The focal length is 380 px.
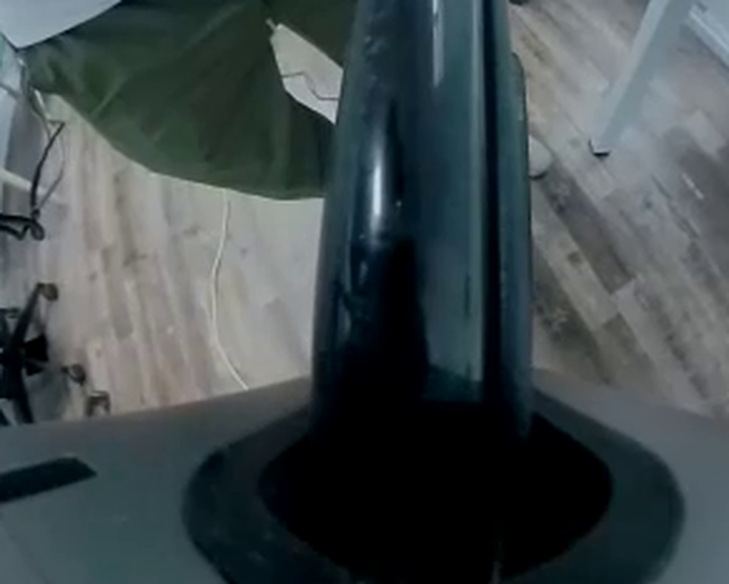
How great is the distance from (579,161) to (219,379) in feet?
4.134

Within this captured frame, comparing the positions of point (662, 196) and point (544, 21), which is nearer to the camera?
point (662, 196)

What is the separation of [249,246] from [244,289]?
0.134 m

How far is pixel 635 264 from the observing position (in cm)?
83.6

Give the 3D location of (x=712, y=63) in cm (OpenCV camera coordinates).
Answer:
(112.4, -67.4, 73.9)

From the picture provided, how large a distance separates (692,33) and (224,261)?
1789 mm

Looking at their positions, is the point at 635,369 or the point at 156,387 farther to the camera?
the point at 156,387

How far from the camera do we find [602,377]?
85.2 cm

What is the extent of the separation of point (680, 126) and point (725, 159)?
0.172m

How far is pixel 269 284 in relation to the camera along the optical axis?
1187mm

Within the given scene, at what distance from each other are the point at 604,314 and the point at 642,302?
0.353 feet

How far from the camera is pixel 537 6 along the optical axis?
3.172 ft

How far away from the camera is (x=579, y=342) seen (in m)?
0.877

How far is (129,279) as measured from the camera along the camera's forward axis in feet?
4.626

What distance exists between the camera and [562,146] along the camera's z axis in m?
0.920

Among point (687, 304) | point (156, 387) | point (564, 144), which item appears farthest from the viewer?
point (156, 387)

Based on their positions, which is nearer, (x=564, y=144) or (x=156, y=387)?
(x=564, y=144)

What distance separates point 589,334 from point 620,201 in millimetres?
372

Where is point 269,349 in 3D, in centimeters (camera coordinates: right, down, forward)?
(-27.9, 17.2, 116.6)

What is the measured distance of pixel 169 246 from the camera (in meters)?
1.351

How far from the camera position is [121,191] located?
4.900 ft

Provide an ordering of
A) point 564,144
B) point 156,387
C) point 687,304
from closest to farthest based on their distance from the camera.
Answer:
point 687,304 < point 564,144 < point 156,387

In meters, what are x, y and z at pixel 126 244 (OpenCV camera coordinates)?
(-0.940, -0.138, 1.437)
